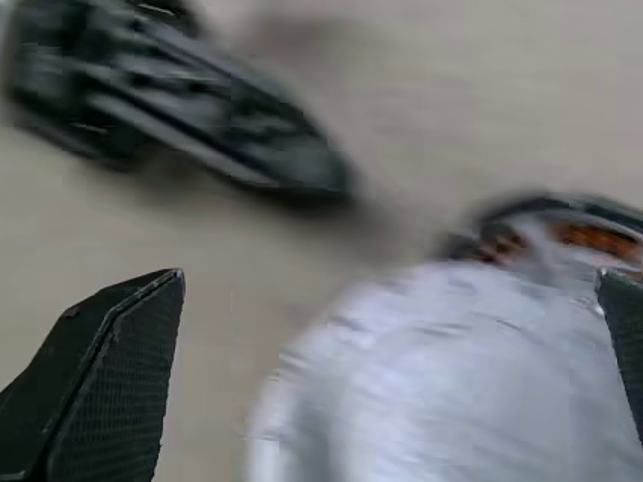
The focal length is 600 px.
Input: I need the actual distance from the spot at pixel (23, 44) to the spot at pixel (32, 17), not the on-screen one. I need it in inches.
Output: 0.4
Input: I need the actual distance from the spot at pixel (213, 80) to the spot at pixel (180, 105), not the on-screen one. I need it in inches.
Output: 0.5
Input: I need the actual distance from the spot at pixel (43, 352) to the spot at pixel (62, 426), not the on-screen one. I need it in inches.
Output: 0.6
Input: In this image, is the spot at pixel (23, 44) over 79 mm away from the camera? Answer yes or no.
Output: yes
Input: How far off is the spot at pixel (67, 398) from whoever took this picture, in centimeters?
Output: 6.3
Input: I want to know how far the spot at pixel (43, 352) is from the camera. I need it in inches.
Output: 2.8
